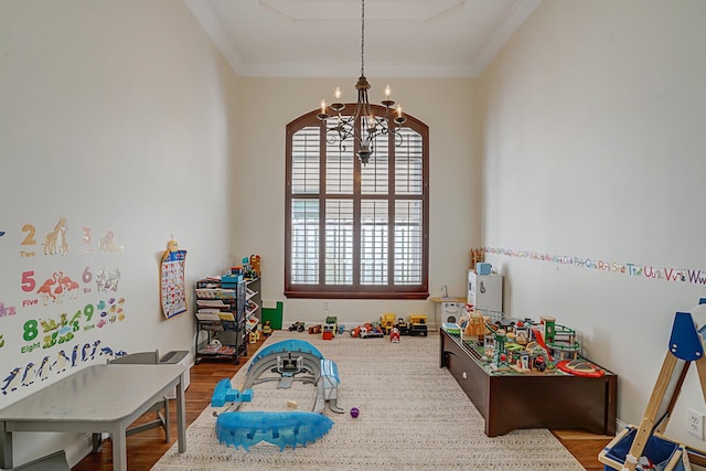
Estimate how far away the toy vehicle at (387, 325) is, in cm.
508.6
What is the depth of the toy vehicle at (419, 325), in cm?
491.4
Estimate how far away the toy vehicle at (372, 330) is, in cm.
486.5
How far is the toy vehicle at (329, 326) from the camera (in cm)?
495.3
